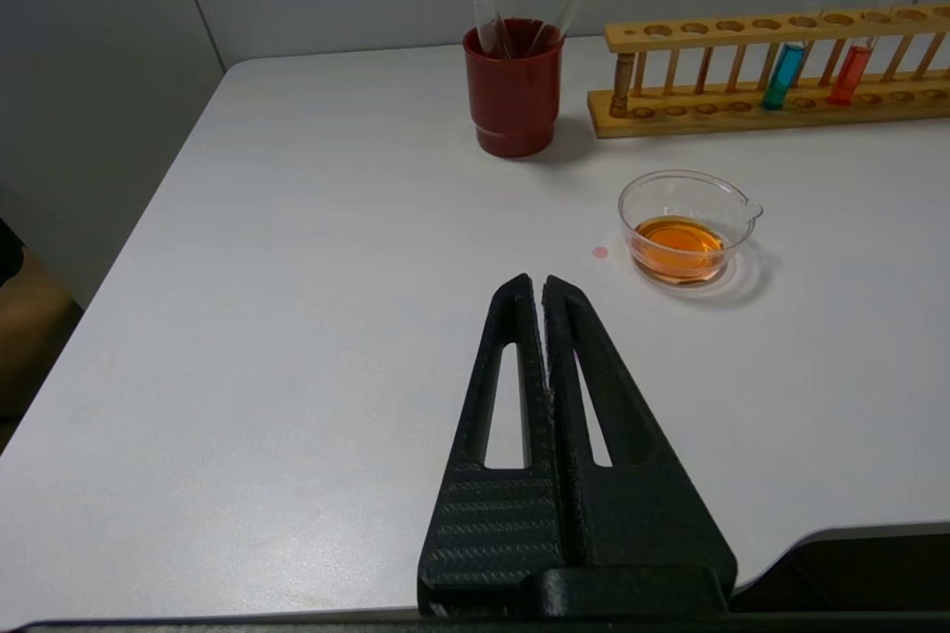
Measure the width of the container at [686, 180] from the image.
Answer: 8.8 cm
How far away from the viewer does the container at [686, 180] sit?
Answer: 41.9 cm
